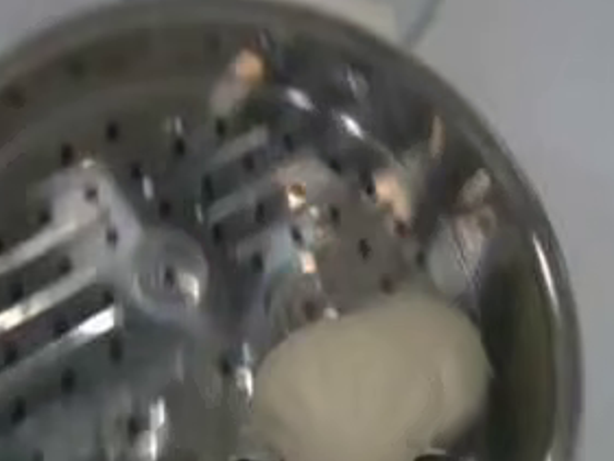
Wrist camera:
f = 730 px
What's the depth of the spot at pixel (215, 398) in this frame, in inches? 13.2
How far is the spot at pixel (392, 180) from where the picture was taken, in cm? 37.6
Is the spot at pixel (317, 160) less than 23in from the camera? Yes.
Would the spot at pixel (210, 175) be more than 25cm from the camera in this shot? Yes.
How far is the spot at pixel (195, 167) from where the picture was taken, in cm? 36.1
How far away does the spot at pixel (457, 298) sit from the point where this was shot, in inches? 14.2
